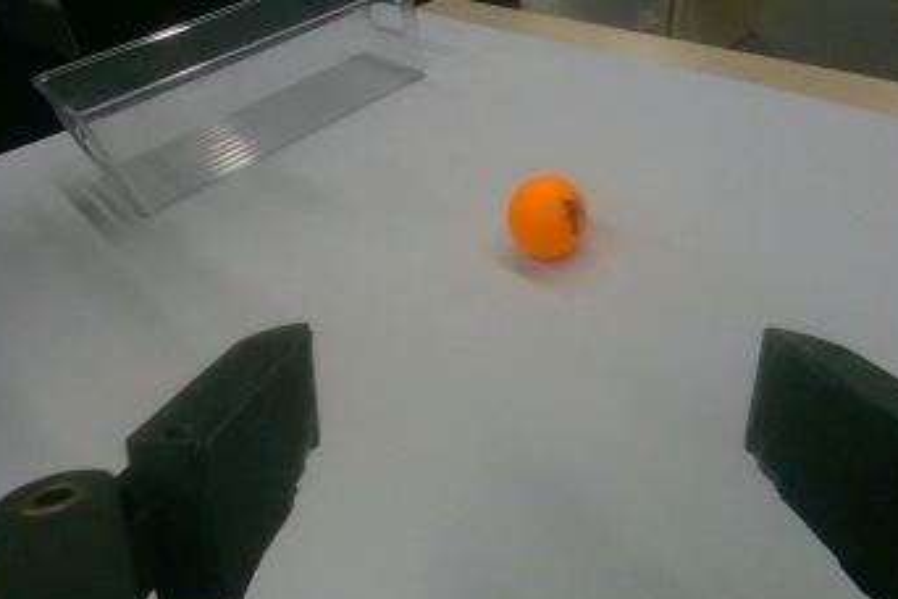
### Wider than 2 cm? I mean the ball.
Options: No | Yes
Yes

